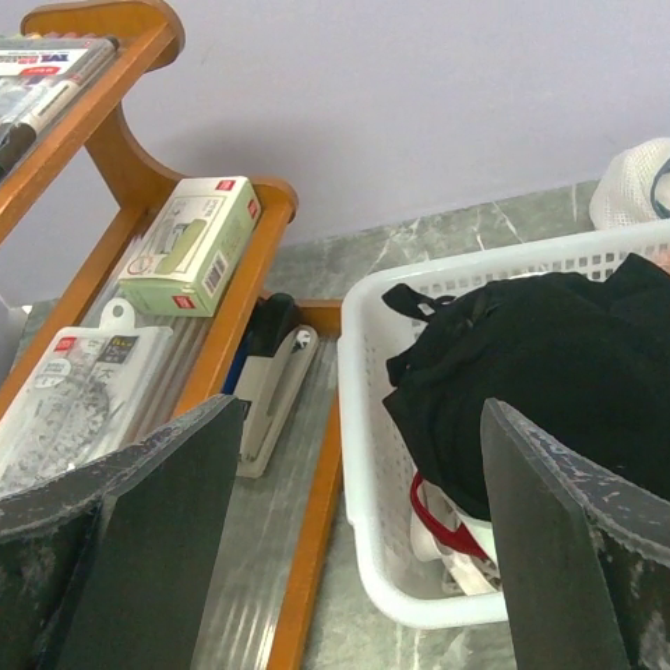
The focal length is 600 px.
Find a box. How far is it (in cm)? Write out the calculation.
Location: (175, 278)
Edges: (153, 224), (235, 265)
Span in pixels = √((235 − 153)² + (265 − 224)²) = 92 px
Physical span ≈ 6.3 cm
Depth = focal length × physical span ÷ span in pixels = 600 × 6.3 ÷ 92 = 41.1 cm
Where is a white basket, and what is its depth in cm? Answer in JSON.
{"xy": [401, 579], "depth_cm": 33.3}
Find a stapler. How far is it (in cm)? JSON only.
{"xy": [277, 348], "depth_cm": 49.9}
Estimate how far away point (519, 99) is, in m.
0.599
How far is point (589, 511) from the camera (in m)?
0.080
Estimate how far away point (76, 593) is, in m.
0.071
